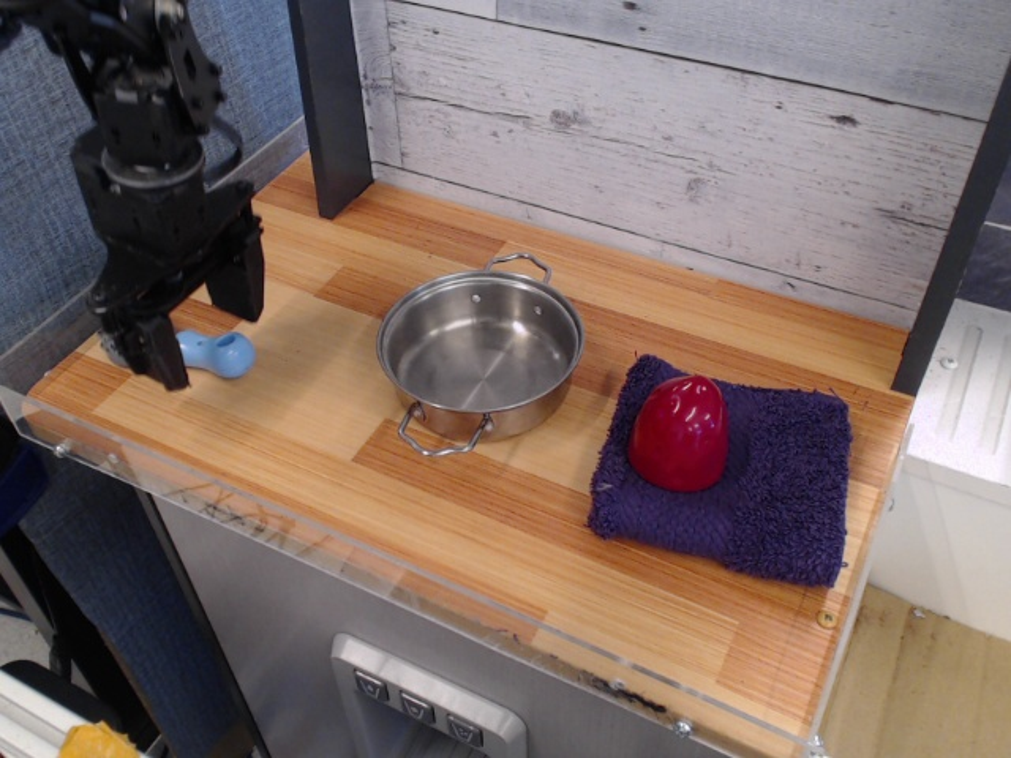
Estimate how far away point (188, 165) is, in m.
0.390
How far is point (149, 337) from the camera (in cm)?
41.5
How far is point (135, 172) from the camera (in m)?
0.384
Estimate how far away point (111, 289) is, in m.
0.403
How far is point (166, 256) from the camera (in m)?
0.414
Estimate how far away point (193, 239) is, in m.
0.421
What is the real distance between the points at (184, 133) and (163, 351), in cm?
9.8
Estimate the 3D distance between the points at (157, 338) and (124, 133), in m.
0.090
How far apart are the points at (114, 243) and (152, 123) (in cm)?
7.4
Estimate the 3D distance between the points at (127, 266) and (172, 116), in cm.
7.4
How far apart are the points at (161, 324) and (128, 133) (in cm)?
8.4
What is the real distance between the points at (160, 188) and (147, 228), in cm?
2.8
